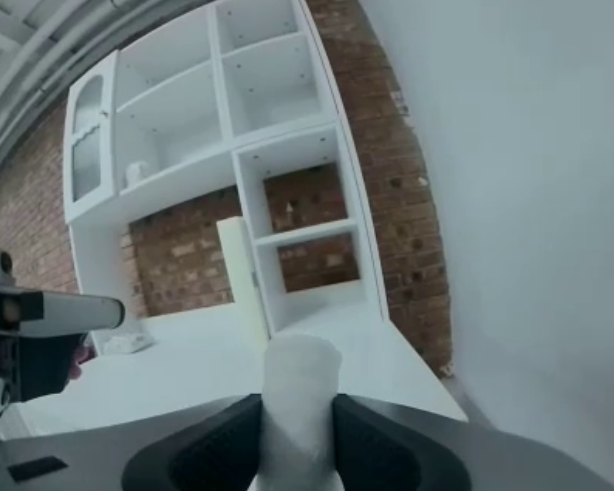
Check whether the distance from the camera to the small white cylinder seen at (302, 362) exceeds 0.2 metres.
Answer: No.
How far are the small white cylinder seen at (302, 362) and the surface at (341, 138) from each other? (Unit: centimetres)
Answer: Roughly 56.2 centimetres.
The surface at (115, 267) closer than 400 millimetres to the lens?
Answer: No.
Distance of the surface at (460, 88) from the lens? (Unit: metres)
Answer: It's 0.492 metres away.
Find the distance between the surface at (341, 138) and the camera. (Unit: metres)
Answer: I'd say 0.553 metres.
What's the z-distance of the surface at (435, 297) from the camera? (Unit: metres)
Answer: 0.791 metres or so.
